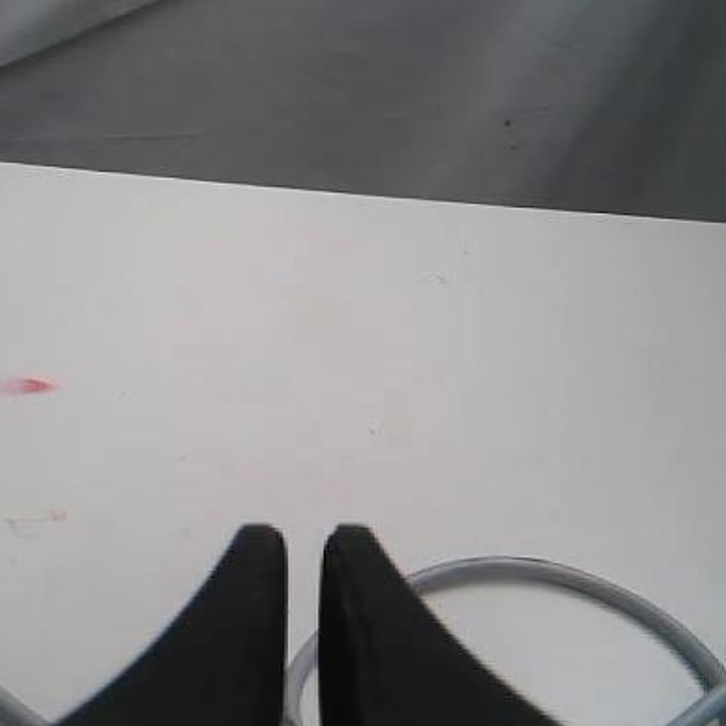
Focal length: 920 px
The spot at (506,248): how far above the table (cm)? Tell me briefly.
Its height is 0.0 cm.
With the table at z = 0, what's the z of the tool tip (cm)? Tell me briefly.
The tips are 16.9 cm up.
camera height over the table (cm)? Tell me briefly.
The camera is at 26.3 cm.
